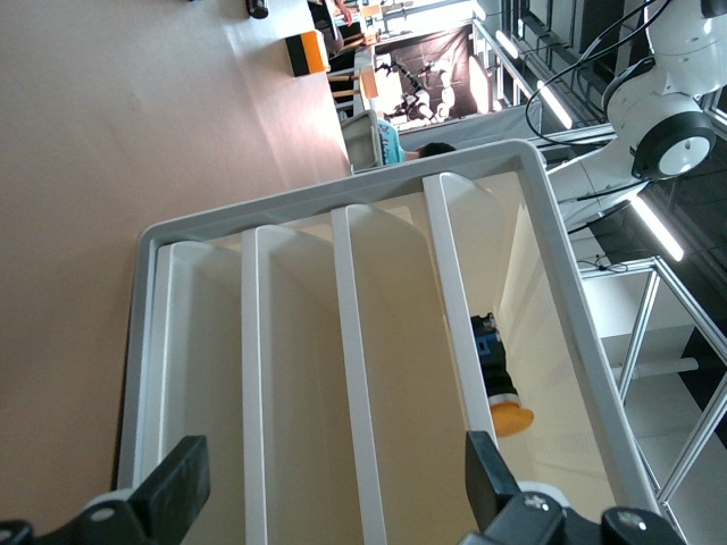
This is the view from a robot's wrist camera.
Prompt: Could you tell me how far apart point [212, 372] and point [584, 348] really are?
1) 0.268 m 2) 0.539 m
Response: 1

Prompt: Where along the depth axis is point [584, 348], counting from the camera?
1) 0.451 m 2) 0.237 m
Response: 2

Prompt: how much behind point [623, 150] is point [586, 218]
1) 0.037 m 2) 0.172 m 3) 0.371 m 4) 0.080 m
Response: 2

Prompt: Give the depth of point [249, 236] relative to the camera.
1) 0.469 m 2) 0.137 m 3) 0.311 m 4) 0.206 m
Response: 3

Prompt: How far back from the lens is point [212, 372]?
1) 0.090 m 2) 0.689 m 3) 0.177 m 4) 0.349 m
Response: 4

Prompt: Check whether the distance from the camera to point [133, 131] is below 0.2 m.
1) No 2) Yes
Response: 1

